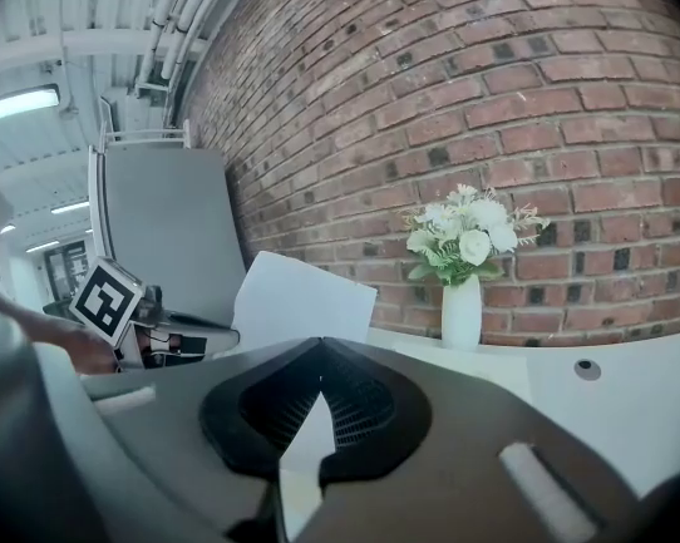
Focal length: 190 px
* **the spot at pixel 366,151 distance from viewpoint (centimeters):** 39.0
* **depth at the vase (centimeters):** 30.5
